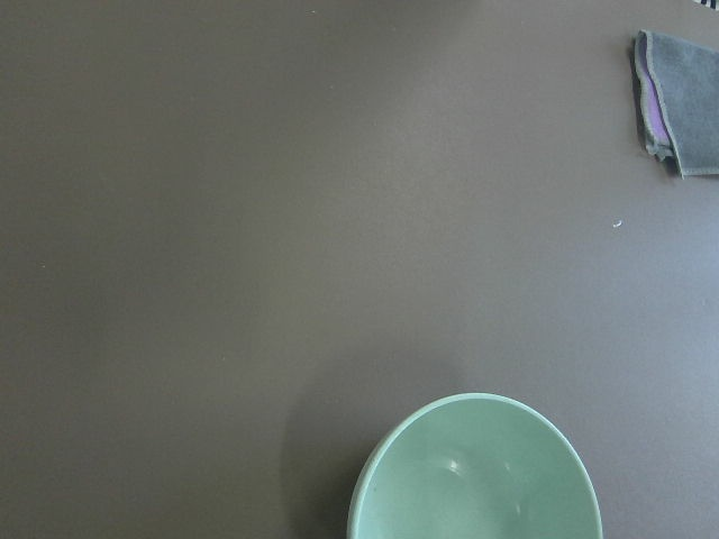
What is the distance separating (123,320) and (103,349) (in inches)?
0.68

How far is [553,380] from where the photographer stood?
34.7 cm

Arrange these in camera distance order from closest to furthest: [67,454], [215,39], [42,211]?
[67,454]
[42,211]
[215,39]

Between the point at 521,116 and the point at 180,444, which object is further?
the point at 521,116

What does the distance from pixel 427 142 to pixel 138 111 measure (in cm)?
18.6

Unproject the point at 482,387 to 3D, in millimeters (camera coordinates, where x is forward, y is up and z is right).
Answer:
(330, -73, 77)

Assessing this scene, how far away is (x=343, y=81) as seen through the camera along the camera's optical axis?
355 millimetres

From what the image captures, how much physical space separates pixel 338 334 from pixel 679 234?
0.973 ft

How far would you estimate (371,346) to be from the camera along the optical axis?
0.314 m

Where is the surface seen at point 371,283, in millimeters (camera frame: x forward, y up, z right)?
(324, -7, 7)

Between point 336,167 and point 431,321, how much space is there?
0.380 feet

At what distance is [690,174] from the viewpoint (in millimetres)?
430

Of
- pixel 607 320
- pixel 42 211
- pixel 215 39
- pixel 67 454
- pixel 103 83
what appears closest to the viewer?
pixel 67 454

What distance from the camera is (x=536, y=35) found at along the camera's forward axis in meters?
0.424

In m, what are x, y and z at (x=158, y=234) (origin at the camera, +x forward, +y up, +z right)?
(0.292, 0.021, -0.112)

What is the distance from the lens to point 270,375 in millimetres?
291

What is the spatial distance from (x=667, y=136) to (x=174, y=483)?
44.4cm

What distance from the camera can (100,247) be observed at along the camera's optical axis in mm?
280

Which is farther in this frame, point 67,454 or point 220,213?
point 220,213

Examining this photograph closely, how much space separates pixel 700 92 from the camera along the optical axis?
457 millimetres

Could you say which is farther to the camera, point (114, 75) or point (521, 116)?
point (521, 116)

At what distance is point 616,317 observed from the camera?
377mm

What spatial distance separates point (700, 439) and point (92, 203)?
1.409 ft
